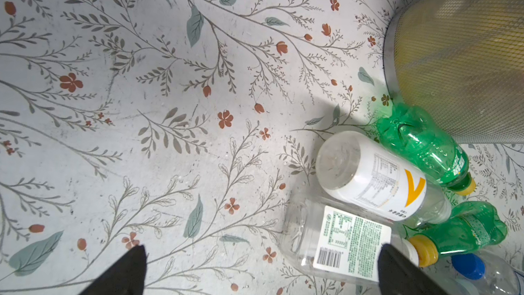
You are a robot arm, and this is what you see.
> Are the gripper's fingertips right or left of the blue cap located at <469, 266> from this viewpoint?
Left
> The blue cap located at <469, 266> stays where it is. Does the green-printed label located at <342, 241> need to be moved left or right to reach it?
Right
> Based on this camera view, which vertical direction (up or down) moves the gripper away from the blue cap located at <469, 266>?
Up
